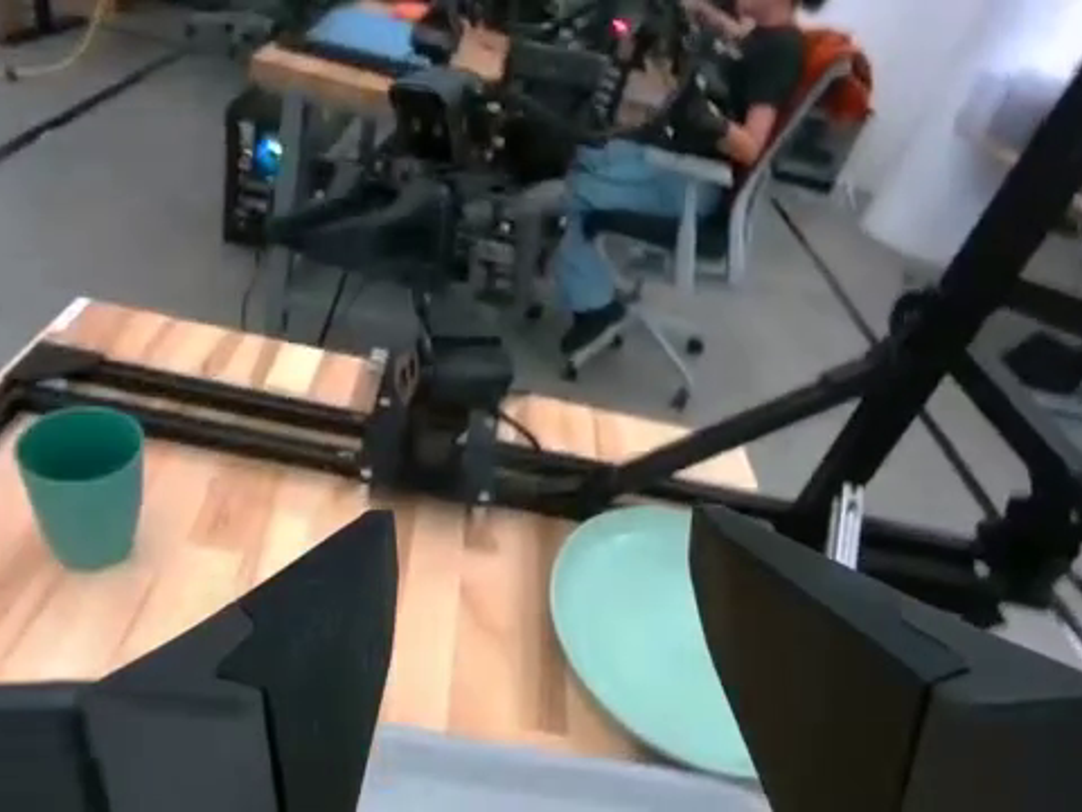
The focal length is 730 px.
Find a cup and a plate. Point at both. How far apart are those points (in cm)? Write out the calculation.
Cup: at (80, 449), depth ≈ 52.8 cm
Plate: at (621, 589), depth ≈ 63.5 cm
Difference across the image ≈ 43.3 cm
Depth difference = 63.5 - 52.8 = 10.7 cm
Straight-line distance = √(difference across the image² + depth difference²) = √(43.3² + 10.7²) = 44.6 cm
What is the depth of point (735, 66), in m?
2.181
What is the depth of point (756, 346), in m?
3.063
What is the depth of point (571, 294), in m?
2.390
